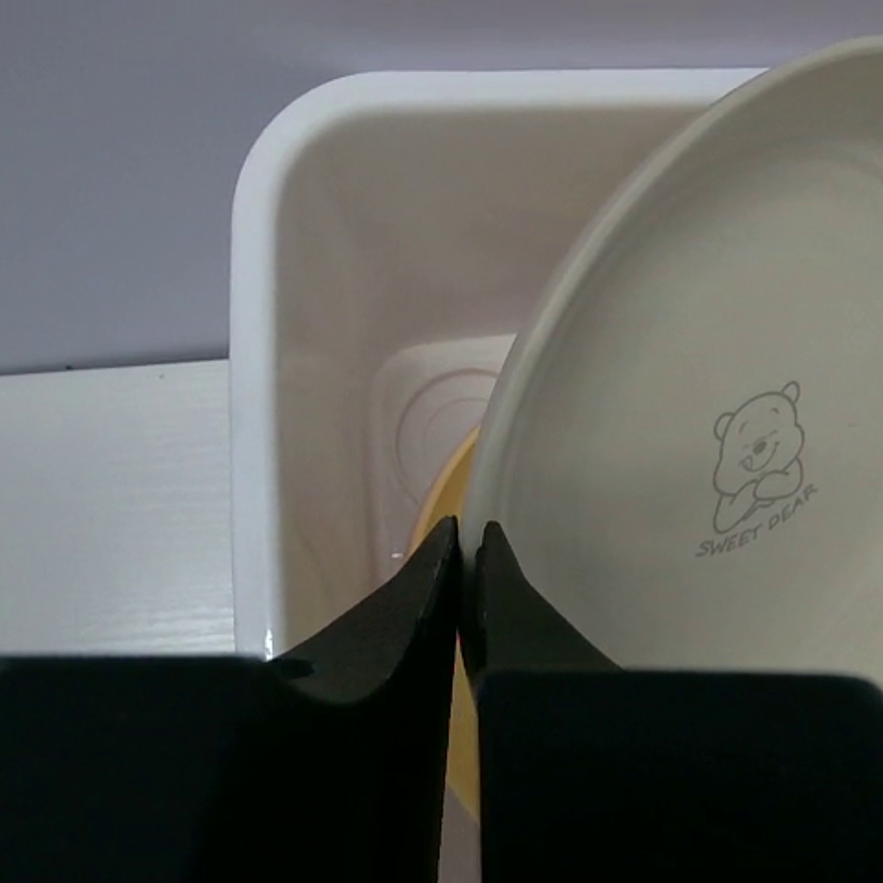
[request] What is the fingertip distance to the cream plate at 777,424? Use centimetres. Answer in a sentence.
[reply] Right now, the cream plate at 777,424 is 8 cm from the gripper tips.
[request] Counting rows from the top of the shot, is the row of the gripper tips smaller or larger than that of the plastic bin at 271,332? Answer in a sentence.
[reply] The row number is larger for the gripper tips.
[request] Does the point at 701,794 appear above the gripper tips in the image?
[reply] No.
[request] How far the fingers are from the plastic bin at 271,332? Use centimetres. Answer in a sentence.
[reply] The straight-line distance between the gripper tips and the plastic bin at 271,332 is 7 cm.
